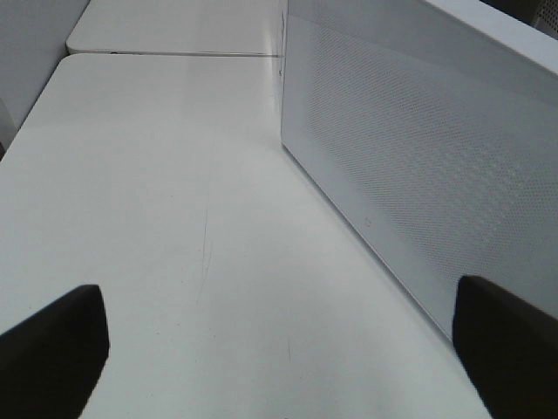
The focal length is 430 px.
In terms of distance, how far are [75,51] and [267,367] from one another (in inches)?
23.59

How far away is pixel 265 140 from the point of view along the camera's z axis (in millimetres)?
565

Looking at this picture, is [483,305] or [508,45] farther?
[508,45]

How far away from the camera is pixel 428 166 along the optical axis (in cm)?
32.6

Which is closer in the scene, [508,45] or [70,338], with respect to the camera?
[70,338]

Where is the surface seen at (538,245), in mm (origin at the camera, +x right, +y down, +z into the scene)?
(158, 33, 263)

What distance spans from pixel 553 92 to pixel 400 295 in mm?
246

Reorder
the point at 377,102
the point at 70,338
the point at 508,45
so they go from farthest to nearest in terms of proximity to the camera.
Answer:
1. the point at 377,102
2. the point at 508,45
3. the point at 70,338

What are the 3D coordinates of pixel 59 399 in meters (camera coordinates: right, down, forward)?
(-0.048, 0.046, 0.097)

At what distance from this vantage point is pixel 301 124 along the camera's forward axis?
0.487 meters

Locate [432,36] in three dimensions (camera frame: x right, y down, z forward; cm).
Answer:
(10.0, -9.9, 27.8)

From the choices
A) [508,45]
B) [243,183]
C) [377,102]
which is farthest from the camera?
[243,183]

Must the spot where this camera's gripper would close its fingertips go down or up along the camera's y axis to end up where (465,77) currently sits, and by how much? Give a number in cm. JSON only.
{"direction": "up", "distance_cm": 10.2}

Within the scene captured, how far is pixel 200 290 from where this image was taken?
413 millimetres

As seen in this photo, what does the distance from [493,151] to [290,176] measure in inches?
11.00

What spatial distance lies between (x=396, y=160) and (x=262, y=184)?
19.3 centimetres

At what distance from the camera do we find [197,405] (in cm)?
34.4

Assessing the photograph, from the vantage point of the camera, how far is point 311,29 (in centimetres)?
40.3

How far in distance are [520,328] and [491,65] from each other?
199 millimetres

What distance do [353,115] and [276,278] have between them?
173mm

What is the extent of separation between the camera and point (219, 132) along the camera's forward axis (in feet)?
1.883

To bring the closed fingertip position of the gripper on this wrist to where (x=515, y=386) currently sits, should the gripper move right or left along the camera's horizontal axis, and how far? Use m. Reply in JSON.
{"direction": "right", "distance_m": 0.052}

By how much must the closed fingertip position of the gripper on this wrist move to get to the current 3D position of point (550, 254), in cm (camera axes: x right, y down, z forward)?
(16.1, 0.6, 13.6)

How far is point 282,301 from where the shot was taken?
40.7 centimetres

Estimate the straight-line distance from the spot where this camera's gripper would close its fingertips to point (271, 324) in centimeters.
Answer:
28.5

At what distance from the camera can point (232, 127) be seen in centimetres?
58.2
